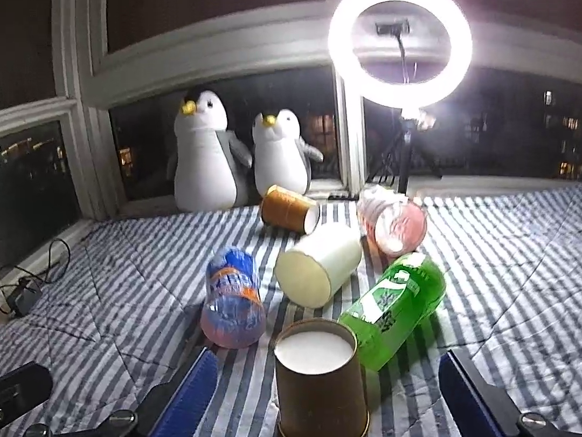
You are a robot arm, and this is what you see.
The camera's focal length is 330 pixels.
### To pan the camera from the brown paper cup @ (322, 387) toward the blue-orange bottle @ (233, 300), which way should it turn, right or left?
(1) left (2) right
(1) left

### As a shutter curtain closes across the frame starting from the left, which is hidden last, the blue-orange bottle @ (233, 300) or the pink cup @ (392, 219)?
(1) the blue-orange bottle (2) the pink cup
(2) the pink cup

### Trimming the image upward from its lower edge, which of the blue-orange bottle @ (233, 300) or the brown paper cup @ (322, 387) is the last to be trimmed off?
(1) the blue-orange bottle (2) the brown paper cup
(1) the blue-orange bottle

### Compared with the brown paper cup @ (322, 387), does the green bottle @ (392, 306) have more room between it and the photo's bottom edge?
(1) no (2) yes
(2) yes

